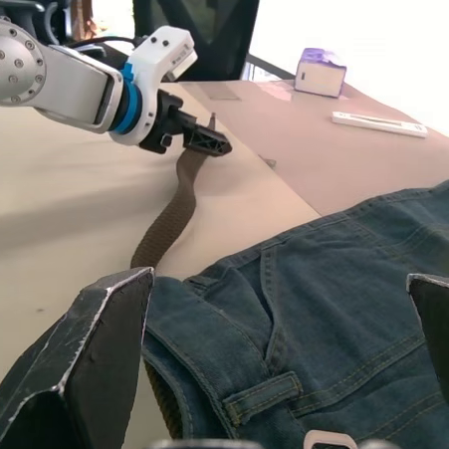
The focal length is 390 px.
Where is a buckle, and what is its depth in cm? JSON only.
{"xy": [330, 442], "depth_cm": 20.8}
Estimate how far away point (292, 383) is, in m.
0.23
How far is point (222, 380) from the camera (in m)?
0.23
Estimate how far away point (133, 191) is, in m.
0.40
